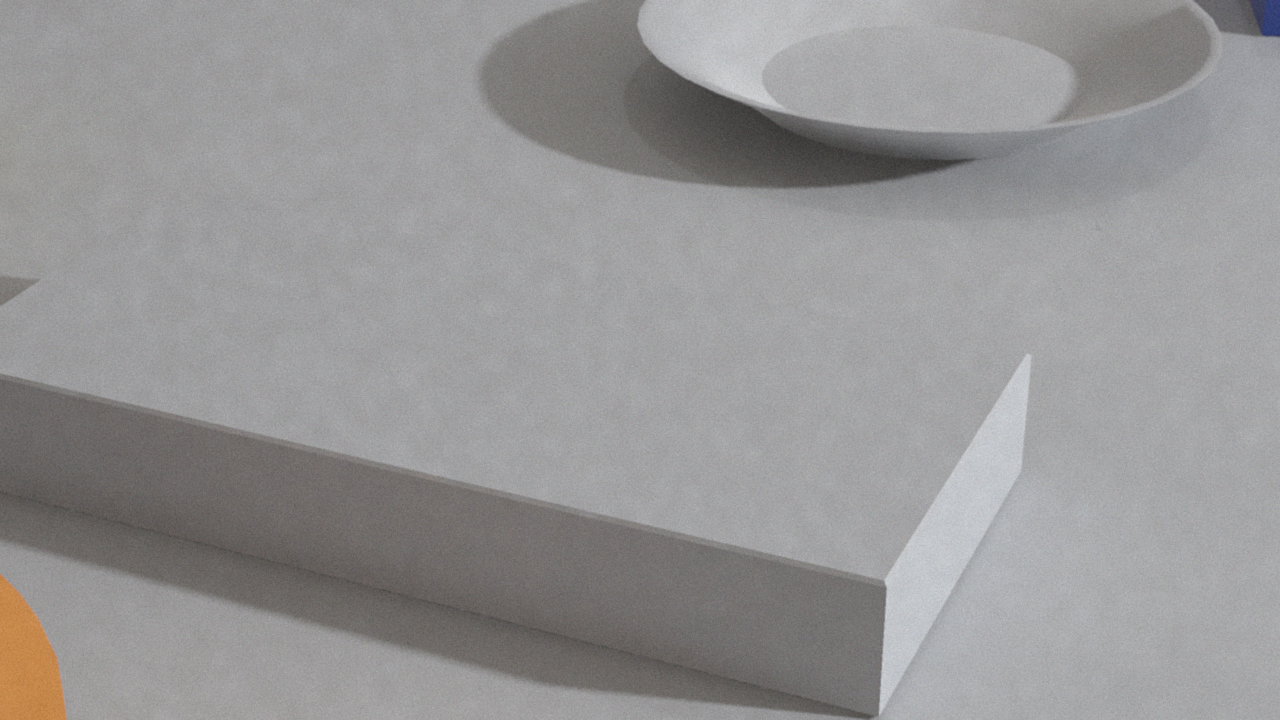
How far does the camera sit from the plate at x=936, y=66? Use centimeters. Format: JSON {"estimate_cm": 69.6}
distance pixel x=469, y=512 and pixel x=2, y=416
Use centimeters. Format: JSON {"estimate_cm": 10.7}
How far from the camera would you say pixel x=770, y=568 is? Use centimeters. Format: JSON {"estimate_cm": 41.1}
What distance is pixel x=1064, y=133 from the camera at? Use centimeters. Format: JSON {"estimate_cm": 63.9}
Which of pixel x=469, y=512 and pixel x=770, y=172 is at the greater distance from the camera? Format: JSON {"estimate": "pixel x=770, y=172"}
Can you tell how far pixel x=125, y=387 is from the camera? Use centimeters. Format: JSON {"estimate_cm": 46.4}
